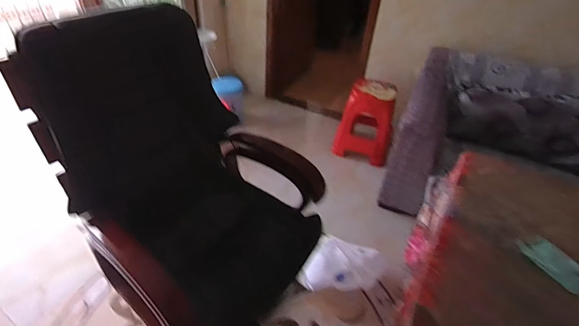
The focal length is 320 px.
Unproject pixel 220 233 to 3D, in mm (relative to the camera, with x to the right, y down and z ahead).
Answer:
(-306, 310, 1388)

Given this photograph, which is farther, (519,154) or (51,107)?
(519,154)

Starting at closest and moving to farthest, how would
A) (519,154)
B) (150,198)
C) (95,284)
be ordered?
(150,198) → (95,284) → (519,154)

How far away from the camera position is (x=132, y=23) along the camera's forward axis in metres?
0.99

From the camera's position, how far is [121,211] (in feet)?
3.69

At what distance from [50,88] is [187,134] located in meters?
0.50

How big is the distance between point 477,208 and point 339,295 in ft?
2.35

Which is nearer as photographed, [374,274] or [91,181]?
[91,181]

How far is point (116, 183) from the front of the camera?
1.11 meters

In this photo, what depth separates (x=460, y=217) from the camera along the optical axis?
3.376ft

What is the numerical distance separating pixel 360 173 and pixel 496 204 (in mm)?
885

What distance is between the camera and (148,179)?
1208 mm

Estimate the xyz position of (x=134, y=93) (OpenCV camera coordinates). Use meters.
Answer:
(-0.557, -0.249, 1.096)

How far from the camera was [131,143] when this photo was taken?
1.13m

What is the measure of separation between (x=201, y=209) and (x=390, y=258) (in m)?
1.26

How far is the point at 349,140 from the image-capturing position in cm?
229.2

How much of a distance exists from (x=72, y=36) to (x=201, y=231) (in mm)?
853

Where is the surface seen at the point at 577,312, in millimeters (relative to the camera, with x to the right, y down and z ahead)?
(700, 365, 828)

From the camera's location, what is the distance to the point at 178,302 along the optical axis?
122.8 centimetres

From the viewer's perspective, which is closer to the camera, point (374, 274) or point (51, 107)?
point (51, 107)

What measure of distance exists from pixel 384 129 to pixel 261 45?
1376 millimetres

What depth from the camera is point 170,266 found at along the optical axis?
1.24 m

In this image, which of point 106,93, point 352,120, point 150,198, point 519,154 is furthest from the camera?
point 352,120
